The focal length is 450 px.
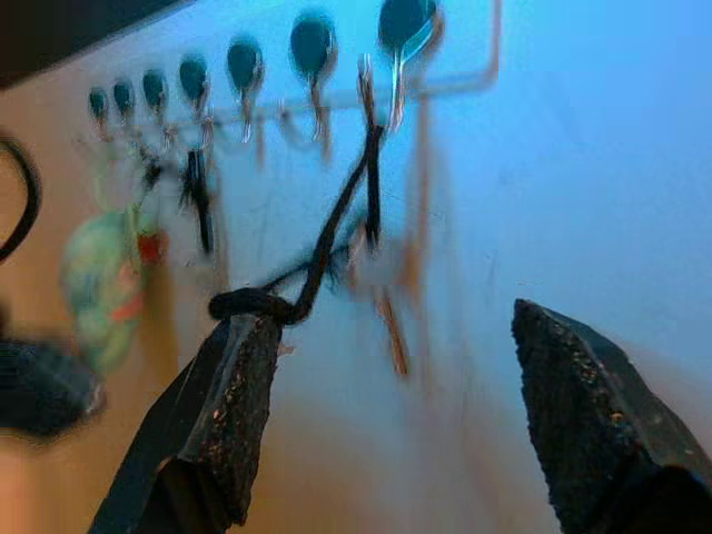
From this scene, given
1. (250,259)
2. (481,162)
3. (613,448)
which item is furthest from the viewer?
(250,259)

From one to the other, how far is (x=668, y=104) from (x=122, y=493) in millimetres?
131

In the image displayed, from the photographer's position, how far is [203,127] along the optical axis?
22.2 cm

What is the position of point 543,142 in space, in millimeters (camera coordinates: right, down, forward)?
(51, -32, 122)

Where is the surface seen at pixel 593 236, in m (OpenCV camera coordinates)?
(0.063, -0.006, 0.119)

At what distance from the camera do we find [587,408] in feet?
0.244

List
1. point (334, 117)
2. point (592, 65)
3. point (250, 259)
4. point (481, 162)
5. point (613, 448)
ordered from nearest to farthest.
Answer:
point (613, 448)
point (592, 65)
point (481, 162)
point (334, 117)
point (250, 259)

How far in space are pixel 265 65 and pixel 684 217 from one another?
0.154 m

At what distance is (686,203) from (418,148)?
0.243 ft

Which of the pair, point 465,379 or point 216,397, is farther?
point 465,379

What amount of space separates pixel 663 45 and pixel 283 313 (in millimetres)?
108

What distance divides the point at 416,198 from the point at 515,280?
0.042 metres

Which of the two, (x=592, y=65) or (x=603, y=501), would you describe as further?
(x=592, y=65)

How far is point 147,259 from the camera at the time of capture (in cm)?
27.5

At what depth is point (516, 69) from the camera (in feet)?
0.402

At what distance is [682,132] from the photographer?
10.3 cm

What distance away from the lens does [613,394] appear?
0.238 feet

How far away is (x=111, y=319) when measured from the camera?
27.3 cm

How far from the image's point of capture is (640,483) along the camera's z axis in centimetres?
6.5

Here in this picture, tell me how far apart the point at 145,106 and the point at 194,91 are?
50 mm

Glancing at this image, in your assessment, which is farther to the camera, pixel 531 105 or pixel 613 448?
pixel 531 105

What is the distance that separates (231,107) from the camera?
0.668ft

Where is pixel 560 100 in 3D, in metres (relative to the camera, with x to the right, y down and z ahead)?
(0.053, -0.041, 0.117)
